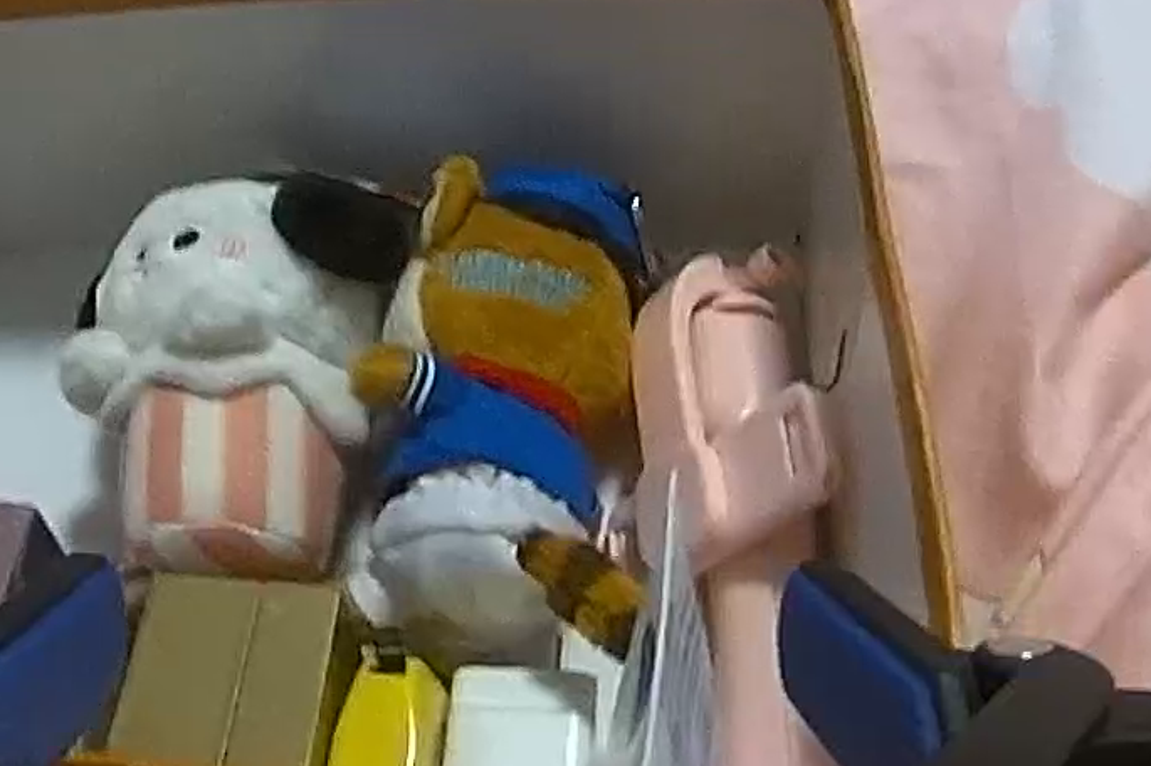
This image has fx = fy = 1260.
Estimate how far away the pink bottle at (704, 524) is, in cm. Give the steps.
Real size: about 4.1 cm
Edge pixels: (639, 526), (814, 522)
Size in pixels = sqrt((814 - 639)^2 + (526 - 522)^2) = 175 px
Distance = focal length * real size / size in pixels = 1260 * 4.1 / 175 = 29.5 cm
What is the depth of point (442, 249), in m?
0.312
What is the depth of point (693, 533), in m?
0.281
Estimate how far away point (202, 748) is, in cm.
23.3
